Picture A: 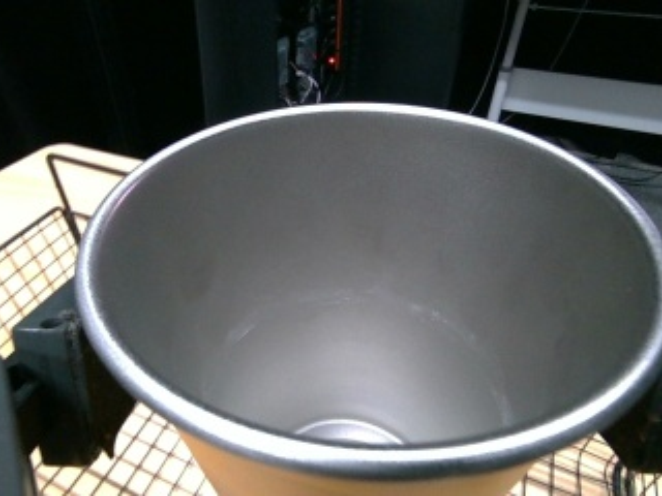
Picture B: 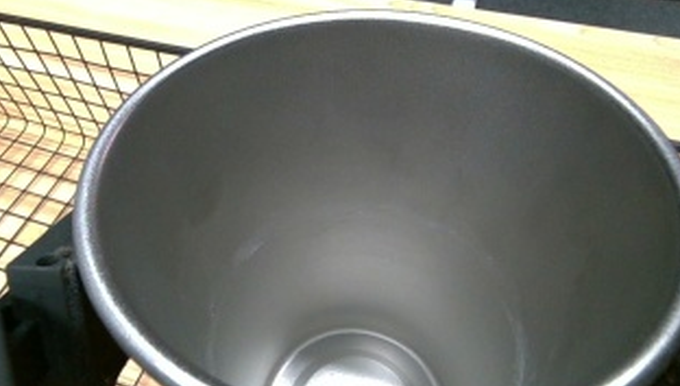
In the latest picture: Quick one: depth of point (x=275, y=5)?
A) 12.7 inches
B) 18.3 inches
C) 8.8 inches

A

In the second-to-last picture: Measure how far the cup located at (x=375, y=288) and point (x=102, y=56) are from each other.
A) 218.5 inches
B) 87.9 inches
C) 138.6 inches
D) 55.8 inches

D

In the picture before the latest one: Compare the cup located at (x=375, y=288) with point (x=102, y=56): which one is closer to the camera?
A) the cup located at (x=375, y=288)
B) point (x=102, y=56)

A

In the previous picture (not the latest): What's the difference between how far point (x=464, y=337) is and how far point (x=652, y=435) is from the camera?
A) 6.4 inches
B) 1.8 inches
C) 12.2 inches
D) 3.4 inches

B

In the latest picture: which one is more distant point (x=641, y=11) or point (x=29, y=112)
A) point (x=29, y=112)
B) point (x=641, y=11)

B

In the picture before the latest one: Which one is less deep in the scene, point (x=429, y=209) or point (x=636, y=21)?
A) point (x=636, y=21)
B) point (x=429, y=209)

B

